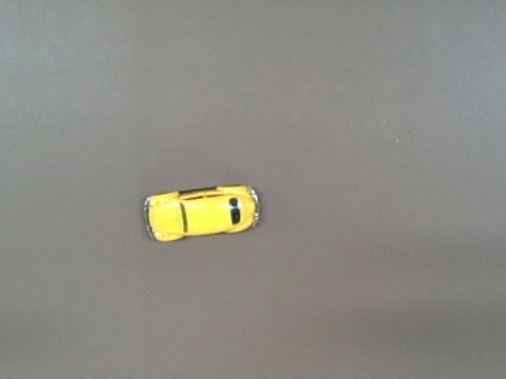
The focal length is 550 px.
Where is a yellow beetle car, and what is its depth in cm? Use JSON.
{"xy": [176, 216], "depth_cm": 53.0}
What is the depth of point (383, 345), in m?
0.591
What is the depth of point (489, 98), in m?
0.548
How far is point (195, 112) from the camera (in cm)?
54.0
